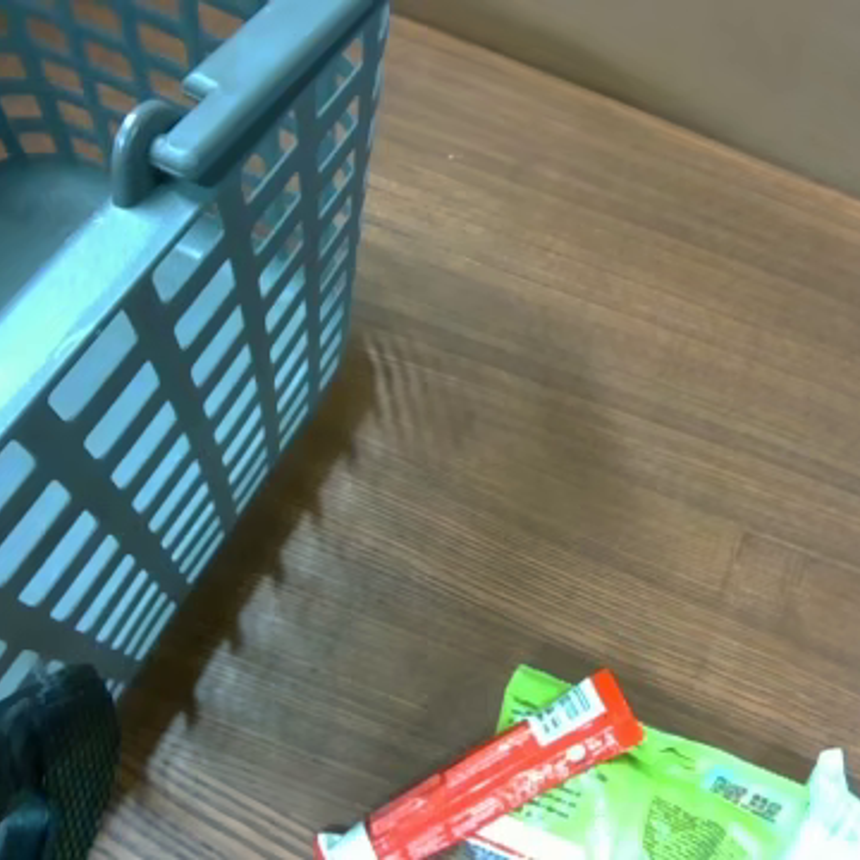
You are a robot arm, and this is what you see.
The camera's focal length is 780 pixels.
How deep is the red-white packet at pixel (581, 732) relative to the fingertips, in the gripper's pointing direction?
7 in.
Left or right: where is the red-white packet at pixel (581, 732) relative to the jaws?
Right.
